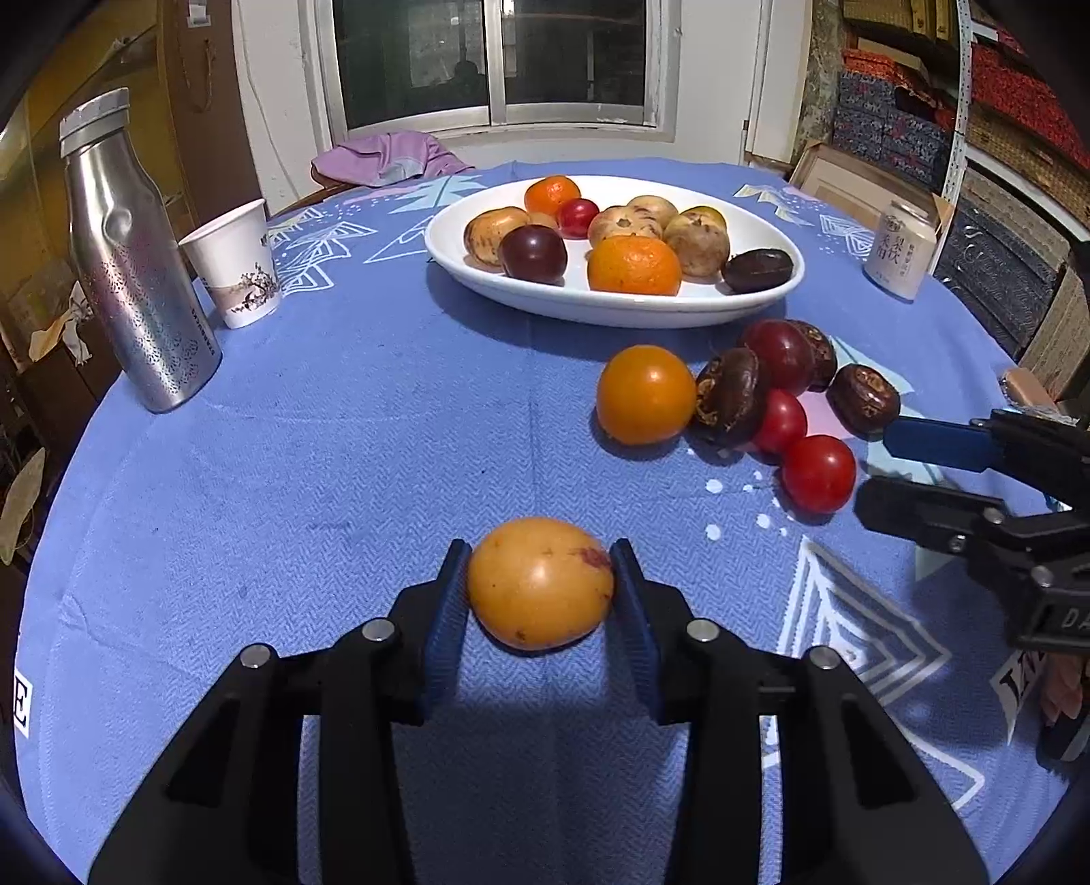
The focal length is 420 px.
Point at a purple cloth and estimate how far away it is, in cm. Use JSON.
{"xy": [389, 158], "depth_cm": 81.4}
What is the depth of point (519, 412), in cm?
17.8
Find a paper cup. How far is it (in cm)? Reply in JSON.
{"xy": [236, 264], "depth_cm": 21.5}
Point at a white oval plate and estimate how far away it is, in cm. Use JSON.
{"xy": [614, 307], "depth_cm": 17.1}
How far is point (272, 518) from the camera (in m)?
0.144
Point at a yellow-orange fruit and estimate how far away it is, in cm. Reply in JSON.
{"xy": [540, 591], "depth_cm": 9.9}
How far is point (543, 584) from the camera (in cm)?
9.9
